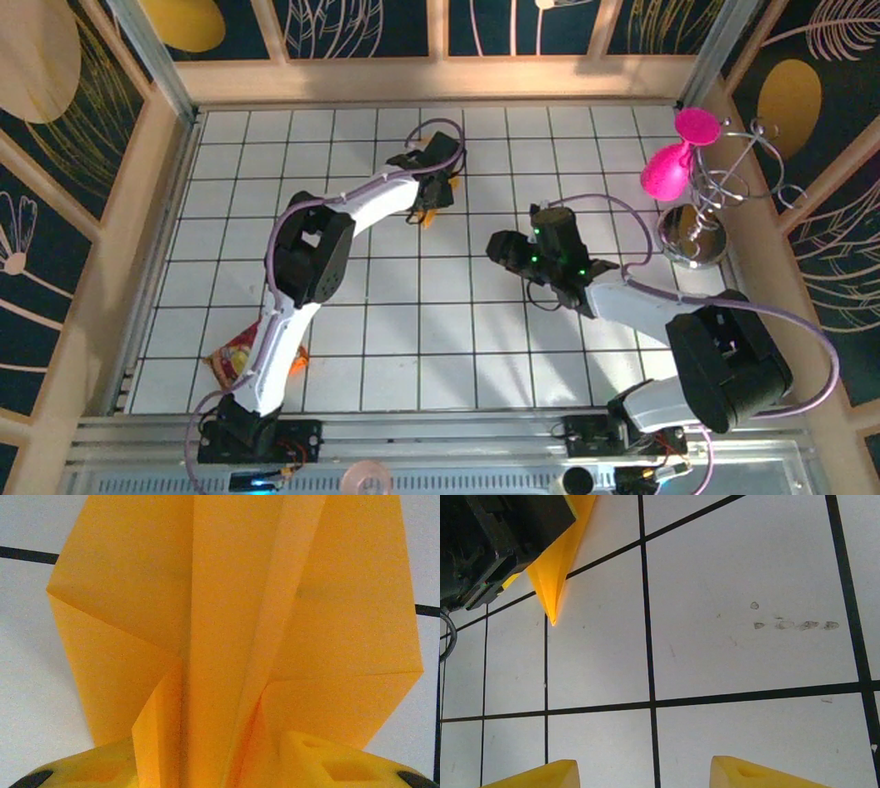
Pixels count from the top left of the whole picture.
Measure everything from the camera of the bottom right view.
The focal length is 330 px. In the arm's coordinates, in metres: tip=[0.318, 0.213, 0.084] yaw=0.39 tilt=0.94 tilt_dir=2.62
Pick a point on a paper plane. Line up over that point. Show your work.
Paper plane: pixel (560, 568)
Spot straight below the gripper: (746, 756)
Gap right in the picture ≈ -0.121 m
Gap up in the picture ≈ 0.129 m
Picture right, in the arm's axes = (cos(yaw), sin(yaw)) = (cos(0.39), sin(0.39)) = (0.925, 0.380)
Picture up, in the arm's axes = (-sin(yaw), cos(yaw)) = (-0.380, 0.925)
Move = gap right · picture right + gap up · picture up = -0.121 · (0.925, 0.380) + 0.129 · (-0.380, 0.925) = (-0.161, 0.073) m
Goal = tip + move = (0.318, 0.213) + (-0.161, 0.073) = (0.157, 0.286) m
Length of the move = √((-0.161)² + 0.073²) = 0.177 m
Lined up already (within 0.02 m)? 0.177 ≥ 0.02, so no
